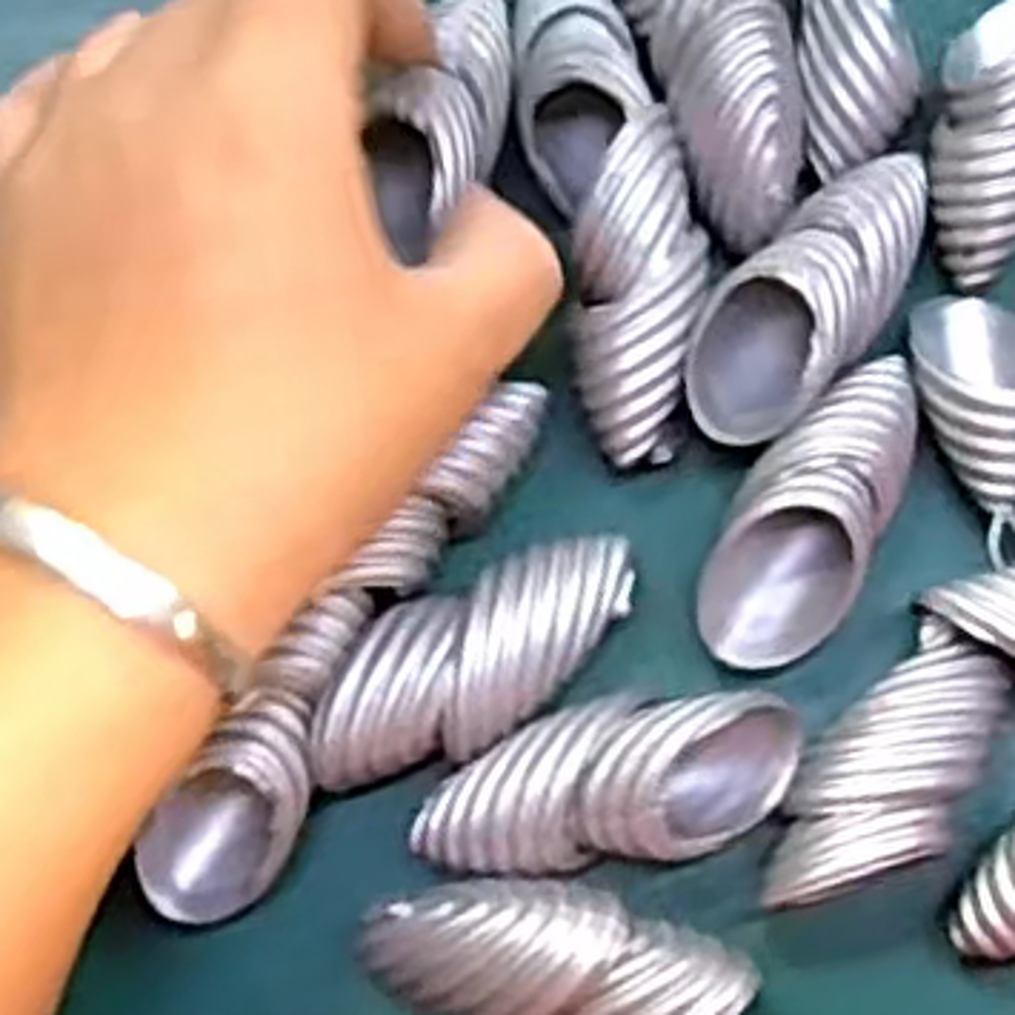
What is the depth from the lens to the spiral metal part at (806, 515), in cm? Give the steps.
Edges: (889, 355), (739, 673)
Physical size parallel to the image plane ≈ 6.4 cm
Apparent size = √((889 − 739)² + (673 − 355)²) = 352 px
Focal length ≈ 1720 px
Depth = focal length × physical size ÷ apparent size = 1720 × 6.4 ÷ 352 = 31.3 cm
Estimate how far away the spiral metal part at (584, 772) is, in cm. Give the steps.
Edges: (424, 800), (799, 765)
Physical size parallel to the image plane ≈ 6.6 cm
Apparent size = √((799 − 424)² + (800 − 765)²) = 377 px
Depth = focal length × physical size ÷ apparent size = 1720 × 6.6 ÷ 377 = 30.1 cm
